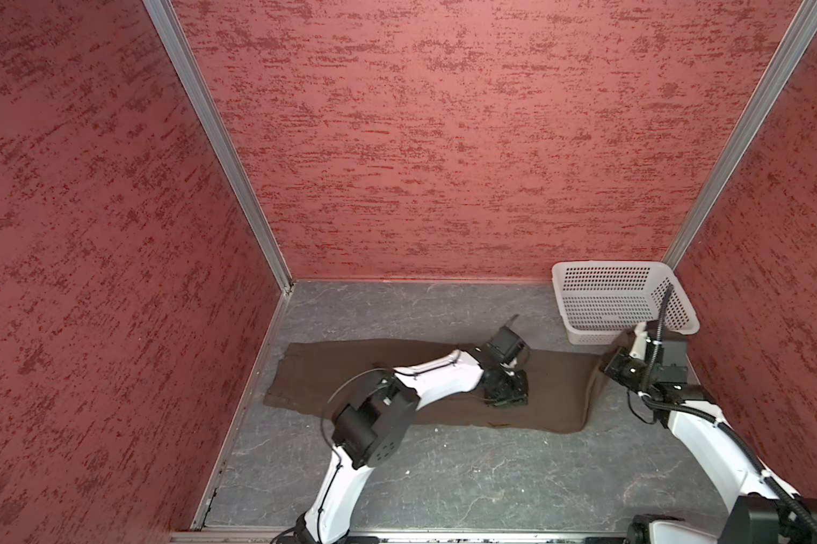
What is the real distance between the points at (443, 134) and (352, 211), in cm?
33.3
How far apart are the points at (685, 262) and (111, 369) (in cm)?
137.4
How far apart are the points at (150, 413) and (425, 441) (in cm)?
54.3
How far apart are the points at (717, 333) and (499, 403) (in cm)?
61.5
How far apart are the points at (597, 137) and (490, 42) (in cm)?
32.6
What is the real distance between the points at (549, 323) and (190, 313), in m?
0.898
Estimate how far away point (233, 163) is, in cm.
94.5
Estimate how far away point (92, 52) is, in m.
0.601
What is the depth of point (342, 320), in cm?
113.2
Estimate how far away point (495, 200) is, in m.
1.030
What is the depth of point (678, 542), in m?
0.585
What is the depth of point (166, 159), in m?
0.760
